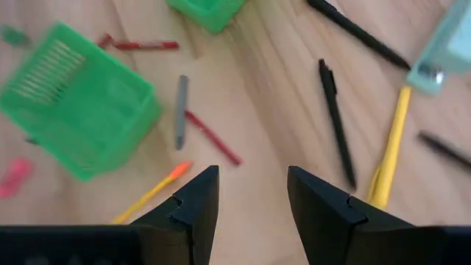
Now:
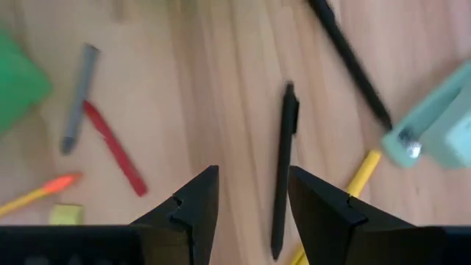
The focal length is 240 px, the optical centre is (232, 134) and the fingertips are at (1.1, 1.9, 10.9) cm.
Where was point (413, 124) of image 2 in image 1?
[427, 57]
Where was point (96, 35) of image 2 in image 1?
[184, 69]
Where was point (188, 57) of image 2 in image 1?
[246, 66]
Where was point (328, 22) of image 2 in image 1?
[332, 14]
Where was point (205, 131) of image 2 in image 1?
[271, 109]
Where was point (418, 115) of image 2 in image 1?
[429, 50]
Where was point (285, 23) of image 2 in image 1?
[304, 25]
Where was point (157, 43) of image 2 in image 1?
[224, 64]
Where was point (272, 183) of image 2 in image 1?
[332, 132]
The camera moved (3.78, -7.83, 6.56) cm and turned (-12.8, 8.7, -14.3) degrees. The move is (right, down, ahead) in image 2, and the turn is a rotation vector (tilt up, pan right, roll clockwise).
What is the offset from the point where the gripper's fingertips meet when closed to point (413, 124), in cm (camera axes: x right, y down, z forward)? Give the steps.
Match in image 1: (427, 57)
Lens distortion: small
Without the rotation = (427, 57) rotated by (12.8, -8.7, 14.3) degrees = (403, 52)
Shift in y = 52 − 124 = -72 px
Pixels from centre = 52 − 134 = -82 px
Depth = (focal length × move down − pixels from centre × move ahead) ÷ shift = (240 × (-7.83) − (-82) × 6.56) ÷ (-72) = (-1879.2 − (-537.92)) ÷ (-72) = -1341.28 ÷ (-72) = 18.6 cm
Right of the camera ≈ 14.2 cm
Down from the camera ≈ -0.8 cm
Offset = (right, down, depth) − fingertips = (14.2, -0.8, 18.6) − (1.1, 1.9, 10.9) = (13.1, -2.7, 7.7) cm
If I closed now, would that point be between the fingertips? no
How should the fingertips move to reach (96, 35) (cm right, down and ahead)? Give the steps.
Match in image 1: (184, 69)
Lens distortion: small
Without the rotation = (184, 69) rotated by (12.8, -8.7, 14.3) degrees = (166, -14)
Shift in x = 166 − 96 = 70 px
Pixels from centre = 166 − 232 = -66 px
Depth = (focal length × move right − pixels from centre × move ahead) ÷ shift = (240 × 3.78 − (-66) × 6.56) ÷ 70 = (907.2 − (-432.96)) ÷ 70 = 1340.16 ÷ 70 = 19.1 cm
Right of the camera ≈ -11.0 cm
Down from the camera ≈ -8.0 cm
Offset = (right, down, depth) − fingertips = (-11.0, -8.0, 19.1) − (1.1, 1.9, 10.9) = (-12.1, -9.9, 8.2) cm
If I closed now, would that point be between the fingertips? no
